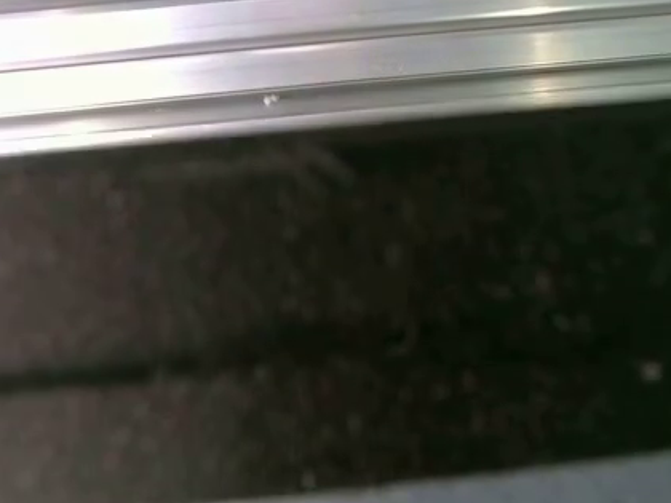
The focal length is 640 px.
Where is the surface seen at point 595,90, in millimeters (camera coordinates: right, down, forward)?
(85, -53, 202)

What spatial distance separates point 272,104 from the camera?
0.20 meters

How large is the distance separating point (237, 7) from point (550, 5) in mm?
103

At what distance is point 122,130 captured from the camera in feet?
0.67

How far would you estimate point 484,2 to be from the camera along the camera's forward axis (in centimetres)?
20.3

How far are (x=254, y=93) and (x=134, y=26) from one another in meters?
0.04

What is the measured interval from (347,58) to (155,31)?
63 mm

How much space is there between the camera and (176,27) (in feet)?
0.67

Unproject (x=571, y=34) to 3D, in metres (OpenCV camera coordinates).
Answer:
(0.078, -0.072, 0.203)

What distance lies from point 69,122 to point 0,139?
0.073 ft

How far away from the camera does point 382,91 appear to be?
203 mm

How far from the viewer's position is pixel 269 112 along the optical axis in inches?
7.98

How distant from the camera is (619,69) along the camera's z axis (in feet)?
0.66

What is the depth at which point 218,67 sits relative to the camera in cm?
20.4

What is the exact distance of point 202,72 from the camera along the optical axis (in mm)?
204

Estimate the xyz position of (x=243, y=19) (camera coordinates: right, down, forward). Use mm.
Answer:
(-30, -76, 203)

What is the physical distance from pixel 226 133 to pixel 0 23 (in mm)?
83
